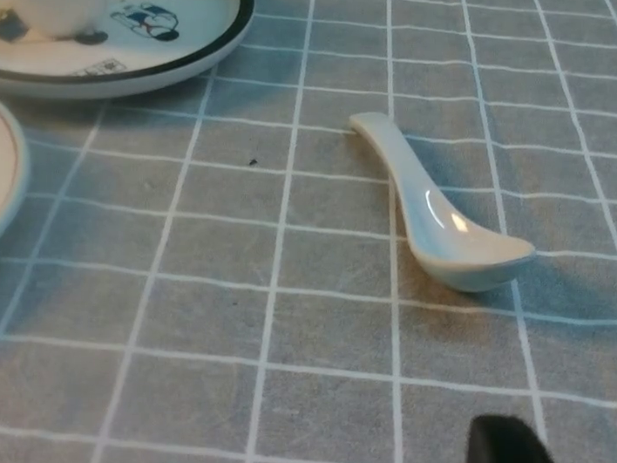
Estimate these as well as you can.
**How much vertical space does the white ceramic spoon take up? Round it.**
I'd say 0.03m.

